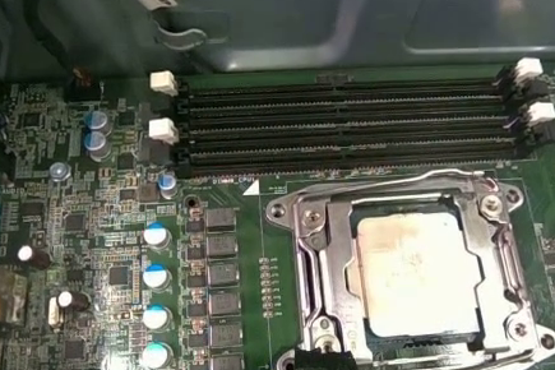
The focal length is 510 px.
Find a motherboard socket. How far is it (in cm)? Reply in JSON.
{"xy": [412, 280], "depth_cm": 18.2}
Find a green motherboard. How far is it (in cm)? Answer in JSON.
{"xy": [118, 189], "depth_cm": 19.5}
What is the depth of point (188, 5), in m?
0.183
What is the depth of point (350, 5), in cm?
18.9
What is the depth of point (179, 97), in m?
0.198
